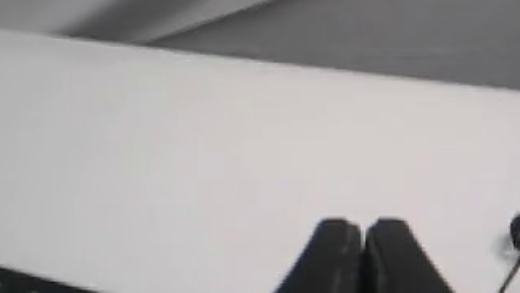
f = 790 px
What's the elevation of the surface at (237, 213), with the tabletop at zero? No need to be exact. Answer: 0 mm
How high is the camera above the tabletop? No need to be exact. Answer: 303 mm
